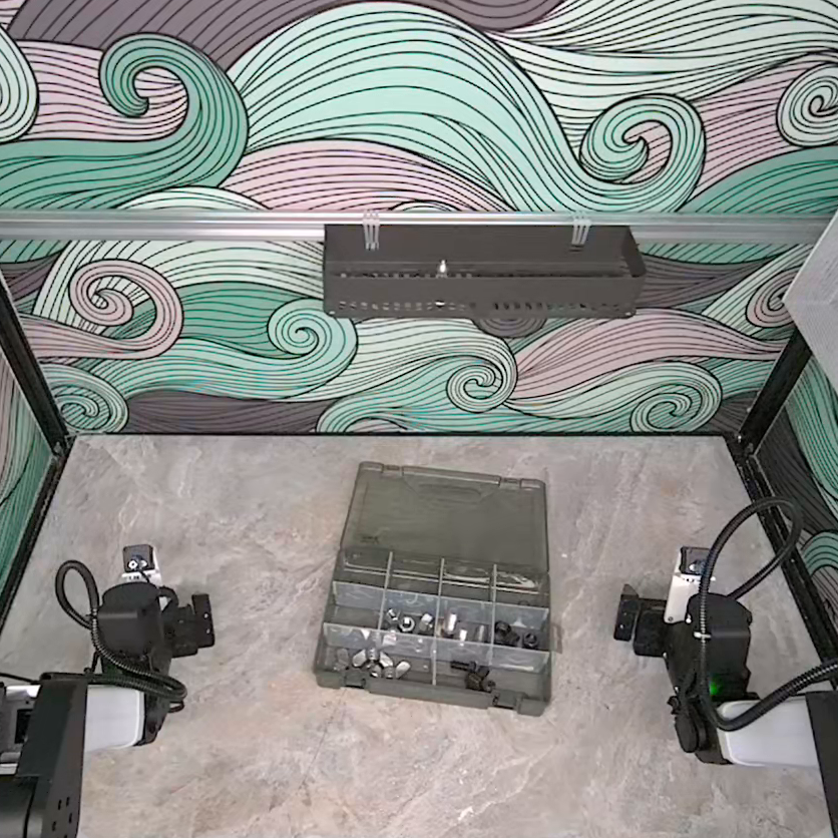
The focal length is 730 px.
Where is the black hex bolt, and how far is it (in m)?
(476, 680), 0.934 m
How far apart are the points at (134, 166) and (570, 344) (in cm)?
67.7
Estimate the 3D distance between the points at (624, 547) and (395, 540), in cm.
34.3
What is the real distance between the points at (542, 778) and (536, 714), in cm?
7.7
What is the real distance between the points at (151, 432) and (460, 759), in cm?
74.9
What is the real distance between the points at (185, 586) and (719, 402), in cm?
92.4
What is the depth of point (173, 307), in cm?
109.3
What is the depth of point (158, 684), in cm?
75.2
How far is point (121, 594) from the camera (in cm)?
76.0
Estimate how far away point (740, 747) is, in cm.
65.8
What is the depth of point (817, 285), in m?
1.001
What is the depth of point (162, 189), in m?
0.948
